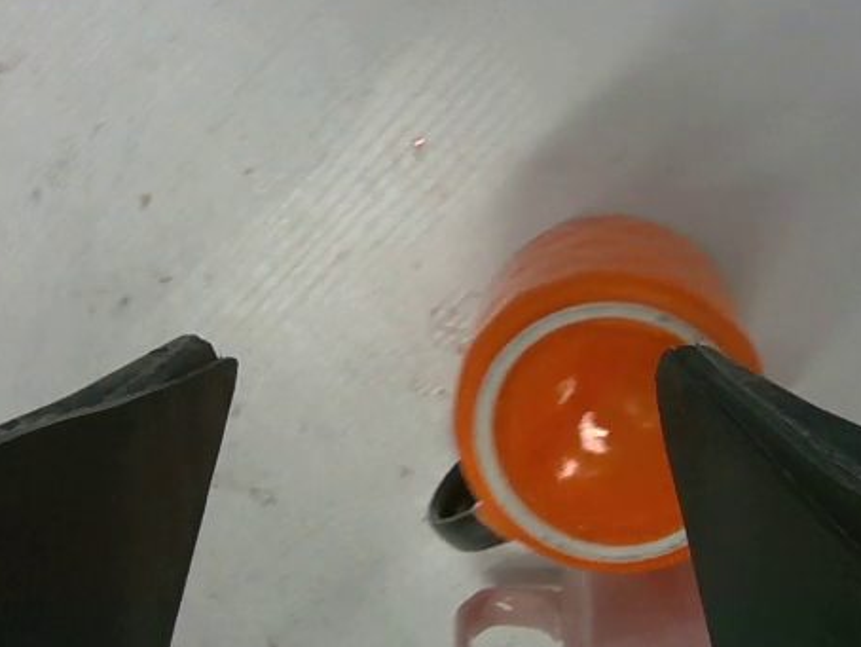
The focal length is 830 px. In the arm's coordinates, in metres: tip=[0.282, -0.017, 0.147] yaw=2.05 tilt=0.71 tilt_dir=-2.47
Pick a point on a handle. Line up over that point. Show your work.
Handle: at (503, 608)
Where the gripper would land: (510, 230)
Error right in the image ≈ 0.000 m
Error up in the image ≈ -0.144 m
Image right, in the arm's axes = (cos(yaw), sin(yaw)) = (cos(2.05), sin(2.05)) = (-0.461, 0.887)
Image up, in the arm's axes = (-sin(yaw), cos(yaw)) = (-0.887, -0.461)
Move = error right × image right + error up × image up = 0.000 × (-0.461, 0.887) + (-0.144) × (-0.887, -0.461) = (0.128, 0.066) m
Goal = tip + move = (0.282, -0.017) + (0.128, 0.066) = (0.410, 0.049) m
Length of the move = √(0.128² + 0.066²) = 0.144 m
Lined up already (within 0.02 m)? 0.144 ≥ 0.02, so no
